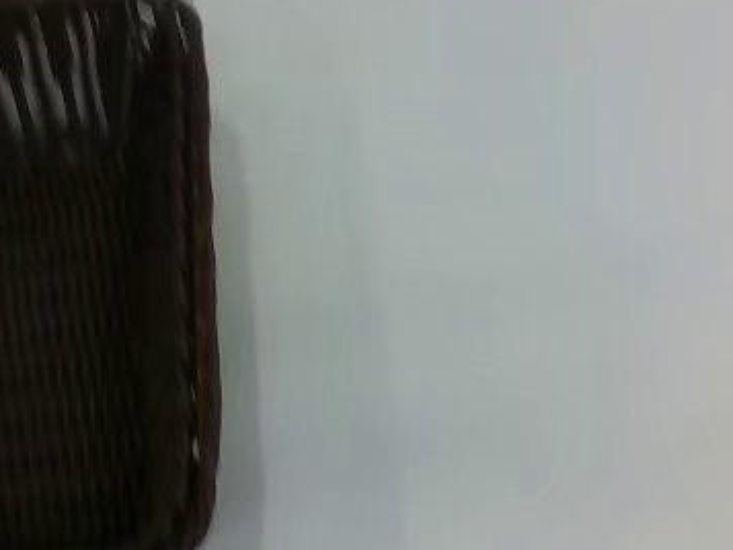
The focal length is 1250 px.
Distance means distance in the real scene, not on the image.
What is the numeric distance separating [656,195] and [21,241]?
0.286 meters

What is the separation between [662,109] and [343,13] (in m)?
0.162

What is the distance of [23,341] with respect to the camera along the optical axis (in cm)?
53.5

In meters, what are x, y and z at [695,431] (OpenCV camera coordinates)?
(0.129, 0.063, 0.511)

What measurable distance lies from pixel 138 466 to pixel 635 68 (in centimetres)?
30.2

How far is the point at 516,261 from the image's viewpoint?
0.556 m

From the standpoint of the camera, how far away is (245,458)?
19.97 inches

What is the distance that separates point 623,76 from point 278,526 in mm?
275

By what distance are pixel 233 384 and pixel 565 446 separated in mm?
138

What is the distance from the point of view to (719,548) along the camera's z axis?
485mm

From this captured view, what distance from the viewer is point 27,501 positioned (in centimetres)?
49.4

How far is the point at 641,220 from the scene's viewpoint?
0.566m

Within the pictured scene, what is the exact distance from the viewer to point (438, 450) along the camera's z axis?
1.667 ft

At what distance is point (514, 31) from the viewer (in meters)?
0.627

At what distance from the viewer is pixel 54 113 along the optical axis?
58.7 cm

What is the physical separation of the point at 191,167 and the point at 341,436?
0.126 metres

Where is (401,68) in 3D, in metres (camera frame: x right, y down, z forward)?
(0.017, -0.100, 0.617)

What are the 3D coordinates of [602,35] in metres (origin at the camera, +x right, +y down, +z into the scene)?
(0.113, -0.115, 0.625)
